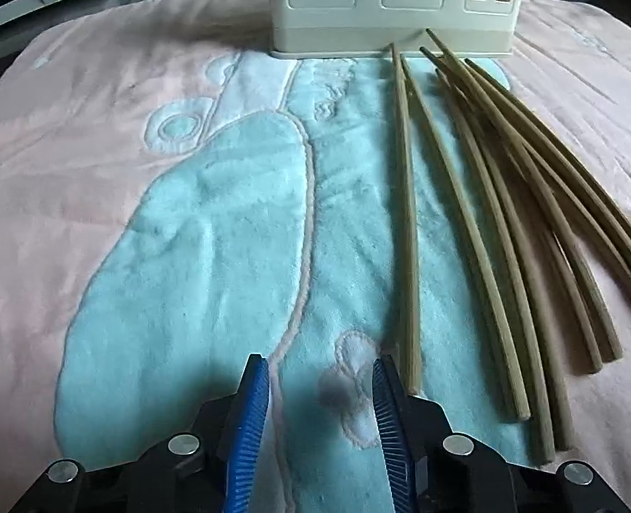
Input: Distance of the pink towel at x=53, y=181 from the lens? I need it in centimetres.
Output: 19.8 centimetres
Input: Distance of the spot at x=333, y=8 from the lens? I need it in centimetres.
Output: 23.9 centimetres
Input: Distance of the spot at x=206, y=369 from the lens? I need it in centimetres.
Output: 13.6 centimetres
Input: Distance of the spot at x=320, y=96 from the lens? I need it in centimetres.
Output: 23.3 centimetres
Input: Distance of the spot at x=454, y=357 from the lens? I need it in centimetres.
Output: 13.7 centimetres
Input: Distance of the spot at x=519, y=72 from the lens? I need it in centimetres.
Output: 25.8 centimetres
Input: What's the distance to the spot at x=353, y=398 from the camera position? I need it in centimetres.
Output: 13.1 centimetres
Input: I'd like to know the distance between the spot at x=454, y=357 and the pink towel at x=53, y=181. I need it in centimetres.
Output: 22.4 centimetres
